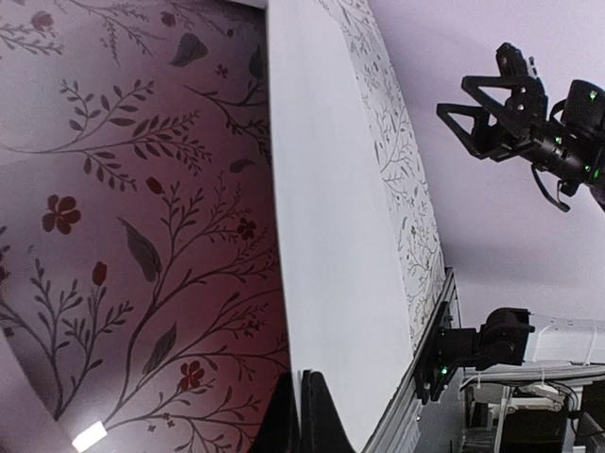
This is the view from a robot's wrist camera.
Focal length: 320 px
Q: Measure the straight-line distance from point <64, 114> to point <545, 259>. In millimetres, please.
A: 712 mm
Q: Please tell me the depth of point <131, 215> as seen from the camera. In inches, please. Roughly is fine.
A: 5 in
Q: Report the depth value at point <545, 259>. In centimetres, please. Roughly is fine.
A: 50 cm
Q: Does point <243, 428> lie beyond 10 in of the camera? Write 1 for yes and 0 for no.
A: 0
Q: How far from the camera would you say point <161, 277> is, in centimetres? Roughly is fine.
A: 14 cm
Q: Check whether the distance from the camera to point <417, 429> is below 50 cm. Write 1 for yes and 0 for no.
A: 1
